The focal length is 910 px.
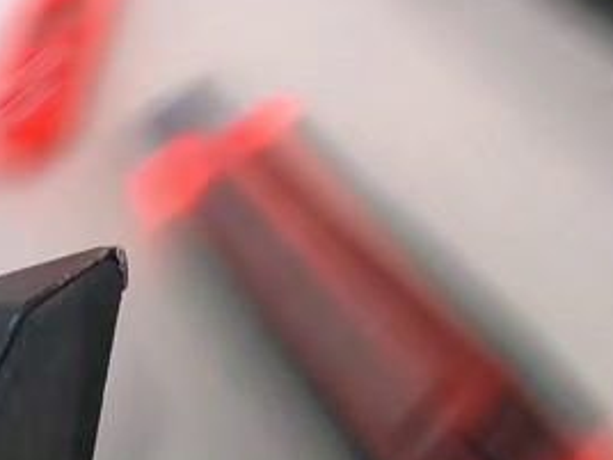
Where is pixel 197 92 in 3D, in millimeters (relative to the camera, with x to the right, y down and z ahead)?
(-23, -29, 192)

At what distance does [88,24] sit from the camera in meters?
0.205

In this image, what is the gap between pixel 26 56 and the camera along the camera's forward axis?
19.0 centimetres

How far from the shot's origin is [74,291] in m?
0.088

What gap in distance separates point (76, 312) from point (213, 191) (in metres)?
0.070

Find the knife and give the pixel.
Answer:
[426, 415]

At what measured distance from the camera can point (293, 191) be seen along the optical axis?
6.09 inches

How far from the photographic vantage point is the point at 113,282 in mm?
101

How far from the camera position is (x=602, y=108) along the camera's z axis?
192 mm

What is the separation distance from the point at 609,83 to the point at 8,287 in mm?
153

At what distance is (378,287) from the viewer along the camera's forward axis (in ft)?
0.452

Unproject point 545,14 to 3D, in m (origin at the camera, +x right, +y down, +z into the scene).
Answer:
(0.058, -0.052, 0.215)

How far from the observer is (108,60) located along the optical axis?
200 millimetres
